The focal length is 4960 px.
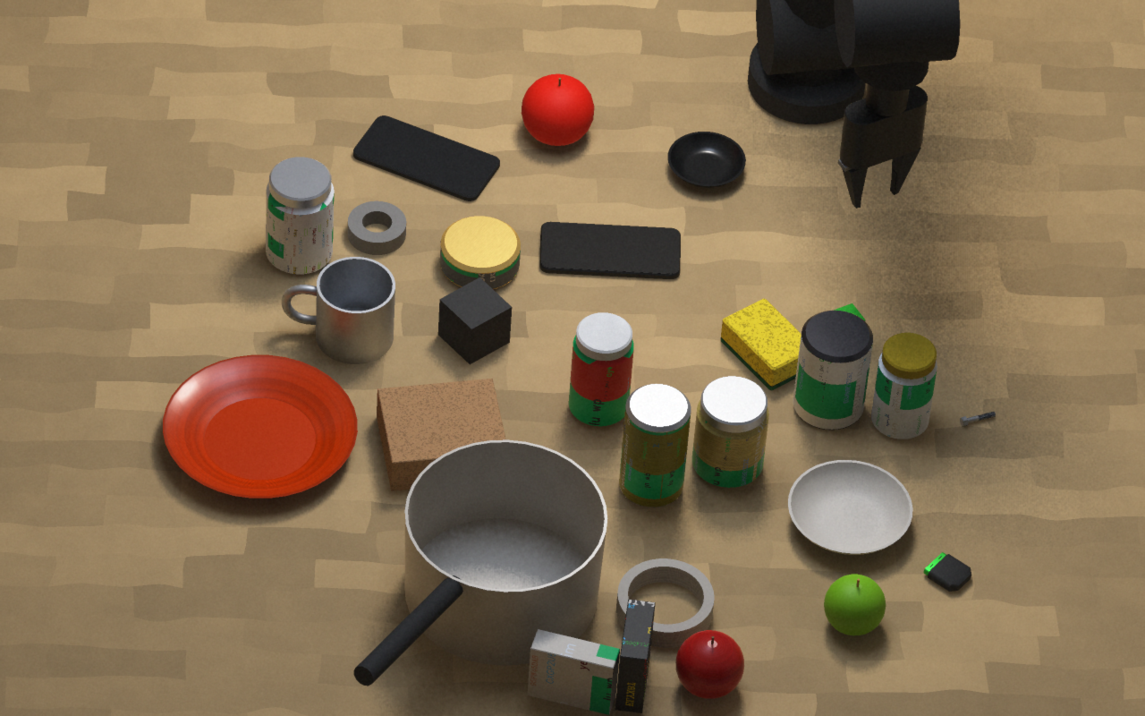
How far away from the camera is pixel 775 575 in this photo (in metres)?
5.004

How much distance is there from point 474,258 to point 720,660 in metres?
0.614

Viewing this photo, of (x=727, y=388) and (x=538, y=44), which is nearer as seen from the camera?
(x=727, y=388)

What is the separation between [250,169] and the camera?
5365 mm

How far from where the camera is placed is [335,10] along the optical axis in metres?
5.546

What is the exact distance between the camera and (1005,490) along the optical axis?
16.733 feet

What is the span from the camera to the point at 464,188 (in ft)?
17.554

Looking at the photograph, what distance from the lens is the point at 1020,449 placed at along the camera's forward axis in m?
5.140

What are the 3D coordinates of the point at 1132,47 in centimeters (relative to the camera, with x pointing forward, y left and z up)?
(557.1, -62.8, 34.8)

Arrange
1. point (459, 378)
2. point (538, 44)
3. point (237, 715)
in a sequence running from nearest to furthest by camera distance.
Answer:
point (237, 715) → point (459, 378) → point (538, 44)

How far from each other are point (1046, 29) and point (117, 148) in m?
1.057

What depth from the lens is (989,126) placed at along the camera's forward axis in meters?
5.471

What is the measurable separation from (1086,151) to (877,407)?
1.630 feet

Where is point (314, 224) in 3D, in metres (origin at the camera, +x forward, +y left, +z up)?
(5.203, 0.271, 0.140)

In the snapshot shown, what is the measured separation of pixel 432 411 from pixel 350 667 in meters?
0.318

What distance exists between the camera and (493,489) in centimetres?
500.1
